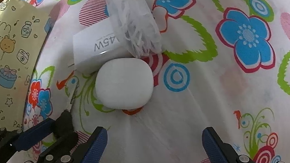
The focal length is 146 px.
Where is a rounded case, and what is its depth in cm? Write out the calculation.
Location: (124, 82)
Opposite edges: (122, 109), (127, 58)
Apparent size = √((127 - 122)² + (109 - 58)²) = 51 px
Actual size ≈ 4.6 cm
Distance = focal length × actual size / apparent size = 146 × 4.6 / 51 = 13.2 cm
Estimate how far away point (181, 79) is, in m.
0.13
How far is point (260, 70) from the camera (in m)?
0.12
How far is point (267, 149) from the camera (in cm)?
10.9
